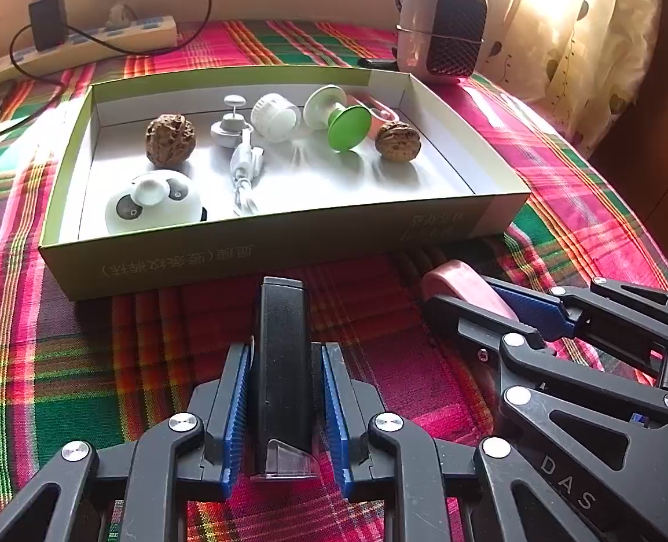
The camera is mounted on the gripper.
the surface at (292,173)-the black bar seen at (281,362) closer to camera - The black bar seen at (281,362).
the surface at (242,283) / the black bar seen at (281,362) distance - 5 cm.
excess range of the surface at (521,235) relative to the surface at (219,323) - 8 cm.
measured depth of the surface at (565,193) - 27 cm.
